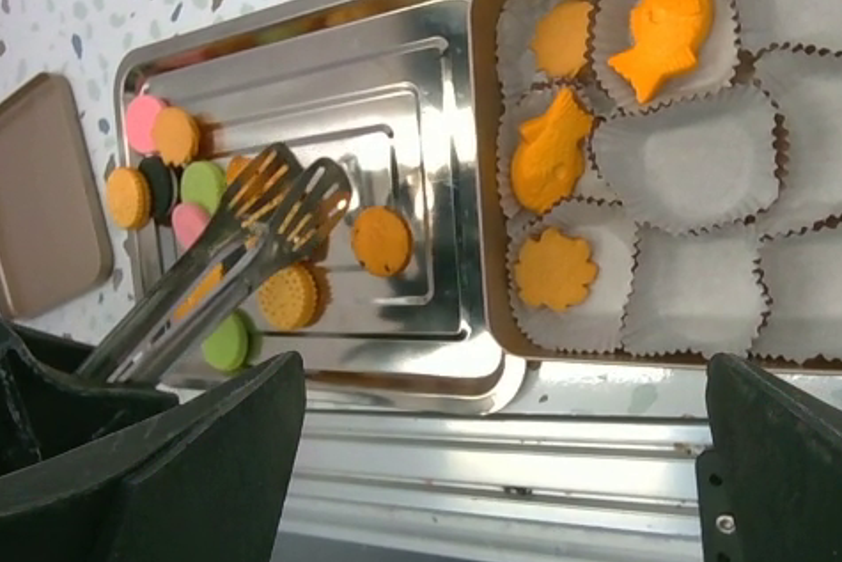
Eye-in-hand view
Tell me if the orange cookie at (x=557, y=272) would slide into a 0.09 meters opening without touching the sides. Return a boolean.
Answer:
True
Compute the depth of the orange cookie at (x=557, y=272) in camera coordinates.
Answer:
About 0.360 meters
